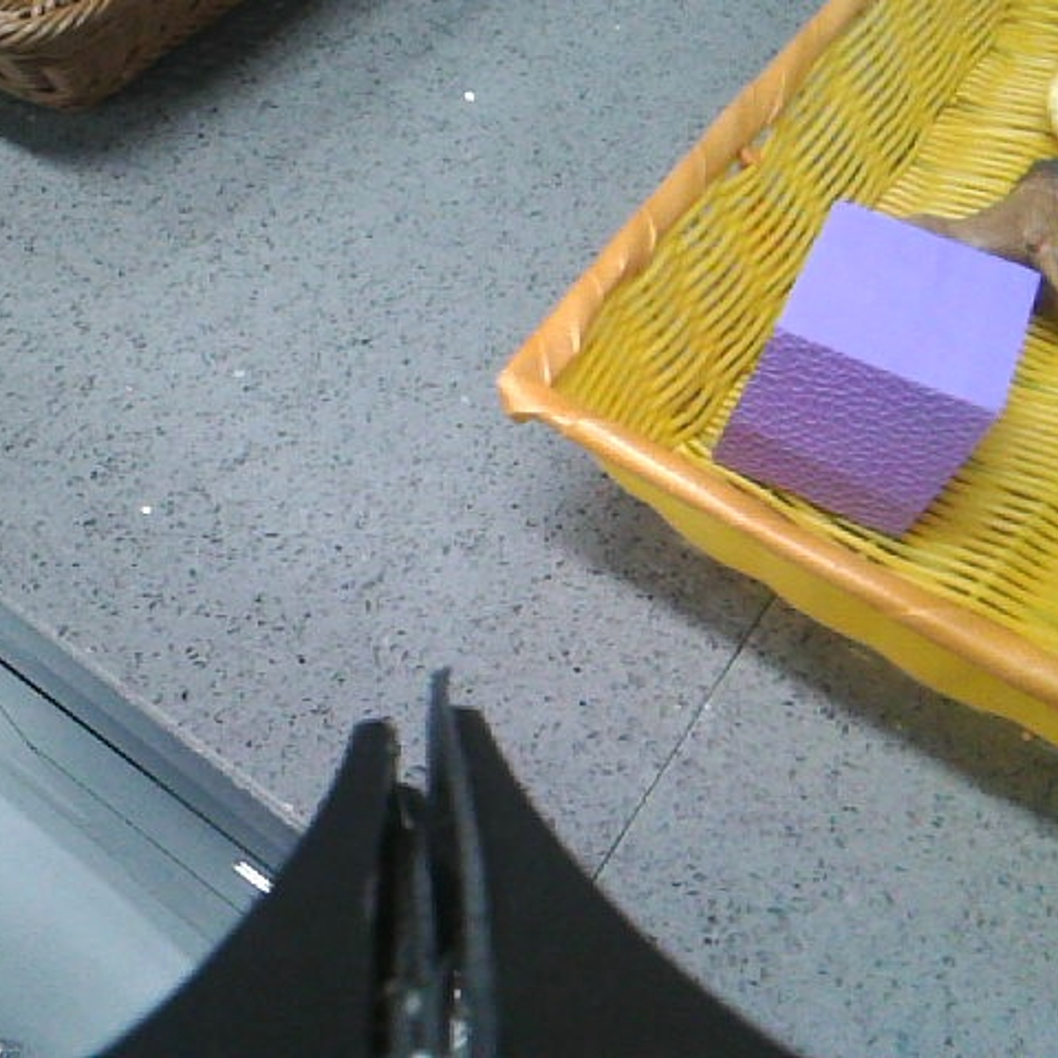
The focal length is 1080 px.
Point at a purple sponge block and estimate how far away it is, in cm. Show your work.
Pixel: (884, 373)
Edges: (822, 504), (949, 240)
Apparent span = √((949 - 822)² + (504 - 240)²) = 293 px
True span ≈ 8.1 cm
Depth = focal length · true span / apparent span = 1080 · 8.1 / 293 = 29.9 cm
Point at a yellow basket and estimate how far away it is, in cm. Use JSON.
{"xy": [900, 109], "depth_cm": 42.1}
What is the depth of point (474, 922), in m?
0.076
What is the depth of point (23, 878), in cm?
110.4
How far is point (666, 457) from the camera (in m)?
0.266
